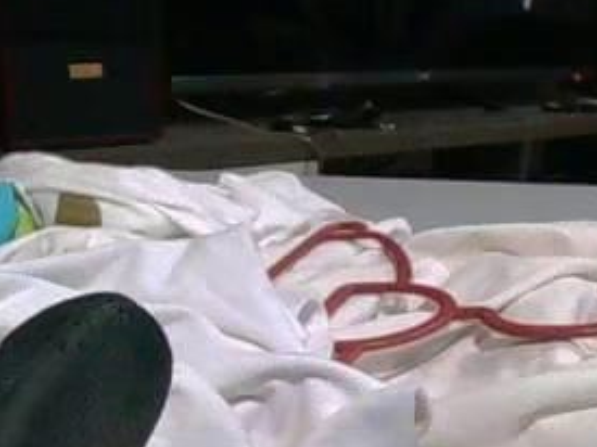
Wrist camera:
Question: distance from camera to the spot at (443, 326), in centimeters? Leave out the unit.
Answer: 38.8

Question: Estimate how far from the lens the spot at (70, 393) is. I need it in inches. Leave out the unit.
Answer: 3.2

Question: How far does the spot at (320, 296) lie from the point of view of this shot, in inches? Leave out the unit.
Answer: 17.8

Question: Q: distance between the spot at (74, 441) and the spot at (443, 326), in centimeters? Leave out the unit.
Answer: 32.0

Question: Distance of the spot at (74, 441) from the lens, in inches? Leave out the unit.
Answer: 3.2

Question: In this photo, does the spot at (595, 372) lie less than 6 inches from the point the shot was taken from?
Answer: No

